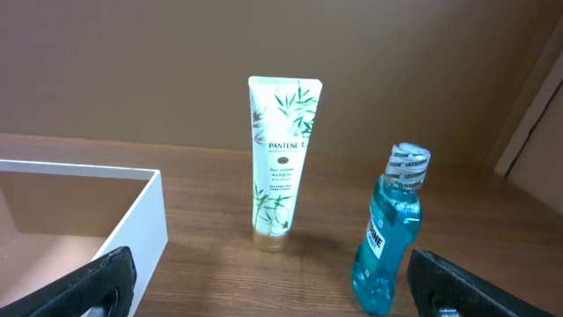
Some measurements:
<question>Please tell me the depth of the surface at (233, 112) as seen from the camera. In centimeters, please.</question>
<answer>That's 60.0 centimeters.</answer>
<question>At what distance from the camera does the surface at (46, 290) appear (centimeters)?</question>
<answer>Depth: 6.4 centimeters.</answer>
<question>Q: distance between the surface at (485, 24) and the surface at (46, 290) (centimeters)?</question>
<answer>Just about 69.6 centimeters.</answer>
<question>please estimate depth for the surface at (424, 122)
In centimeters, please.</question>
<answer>Roughly 61.5 centimeters.</answer>
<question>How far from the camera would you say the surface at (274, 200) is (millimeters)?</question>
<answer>About 327 millimeters from the camera.</answer>
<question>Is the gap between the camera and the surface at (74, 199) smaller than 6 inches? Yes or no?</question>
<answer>no</answer>
